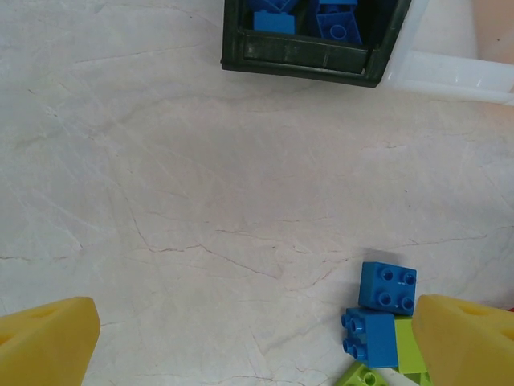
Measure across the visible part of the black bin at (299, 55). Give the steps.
Real size ≈ 12.0 cm
Edge pixels: (223, 43), (394, 43)
Size in pixels = 394 - 223 = 171 px
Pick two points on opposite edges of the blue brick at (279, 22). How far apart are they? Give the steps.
Real size ≈ 3.0 cm
Edge pixels: (254, 20), (294, 24)
Size in pixels = sqrt((294 - 254)^2 + (24 - 20)^2) = 40 px
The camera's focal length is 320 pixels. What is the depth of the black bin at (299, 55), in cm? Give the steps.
Distance from the camera = focal length * real size / size in pixels = 320 * 12.0 / 171 = 22.5 cm
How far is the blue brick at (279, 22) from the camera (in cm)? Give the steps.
Distance from the camera = focal length * real size / size in pixels = 320 * 3.0 / 40 = 24.0 cm
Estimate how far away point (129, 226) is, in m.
0.225
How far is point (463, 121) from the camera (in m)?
0.273
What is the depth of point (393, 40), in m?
0.218
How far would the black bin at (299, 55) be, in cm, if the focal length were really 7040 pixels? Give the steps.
Distance from the camera = focal length * real size / size in pixels = 7040 * 12.0 / 171 = 494.0 cm
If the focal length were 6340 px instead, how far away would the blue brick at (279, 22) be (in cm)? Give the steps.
Distance from the camera = focal length * real size / size in pixels = 6340 * 3.0 / 40 = 475.5 cm
